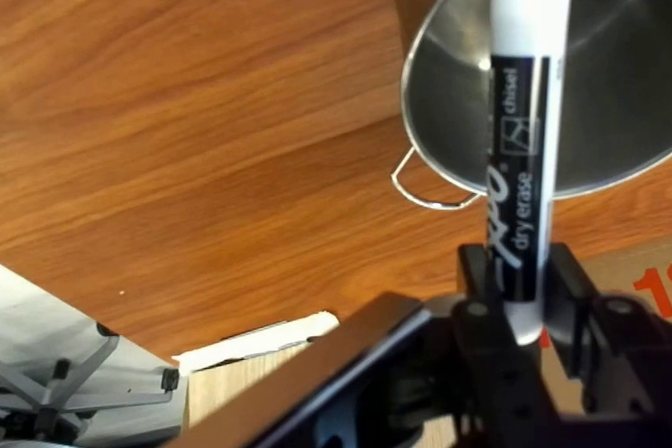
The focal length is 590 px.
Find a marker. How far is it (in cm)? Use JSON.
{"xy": [521, 137], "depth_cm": 14.2}
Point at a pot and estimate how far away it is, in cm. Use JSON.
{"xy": [651, 98], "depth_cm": 18.2}
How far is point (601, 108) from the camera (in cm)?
19.5
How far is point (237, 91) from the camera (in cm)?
22.6
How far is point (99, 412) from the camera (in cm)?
229.6
